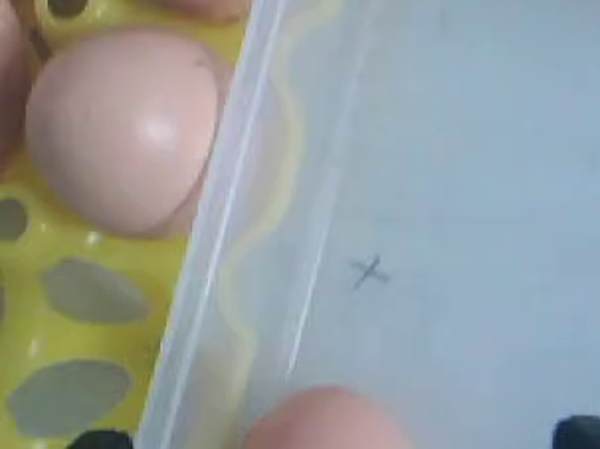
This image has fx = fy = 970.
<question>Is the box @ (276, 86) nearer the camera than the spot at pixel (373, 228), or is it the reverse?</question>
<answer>I'd say the box @ (276, 86).</answer>
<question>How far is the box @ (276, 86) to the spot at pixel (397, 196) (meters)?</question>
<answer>0.047 m or so.</answer>
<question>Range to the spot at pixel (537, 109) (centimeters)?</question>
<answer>It's about 22.0 cm away.</answer>
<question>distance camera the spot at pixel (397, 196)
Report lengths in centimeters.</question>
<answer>It's 22.6 cm away.</answer>
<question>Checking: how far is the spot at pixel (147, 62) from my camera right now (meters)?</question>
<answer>That's 0.168 m.</answer>
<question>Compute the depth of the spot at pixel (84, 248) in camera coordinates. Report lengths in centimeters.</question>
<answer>20.2 cm from the camera.</answer>
